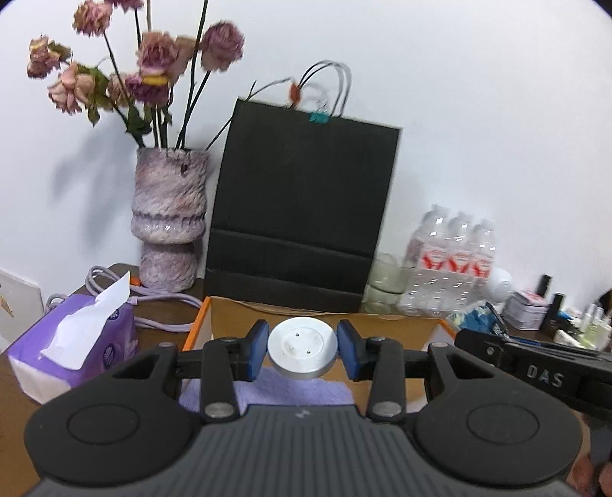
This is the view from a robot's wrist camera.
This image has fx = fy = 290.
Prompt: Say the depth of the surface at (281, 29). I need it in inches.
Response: Its depth is about 16.3 inches.

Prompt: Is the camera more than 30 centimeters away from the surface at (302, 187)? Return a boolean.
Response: True

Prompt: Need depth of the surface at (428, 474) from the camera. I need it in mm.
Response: 37 millimeters, roughly.

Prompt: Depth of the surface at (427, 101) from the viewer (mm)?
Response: That's 464 millimeters.

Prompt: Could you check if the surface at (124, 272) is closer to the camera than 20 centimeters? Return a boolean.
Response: False

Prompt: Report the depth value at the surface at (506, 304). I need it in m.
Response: Somewhere near 0.608 meters.

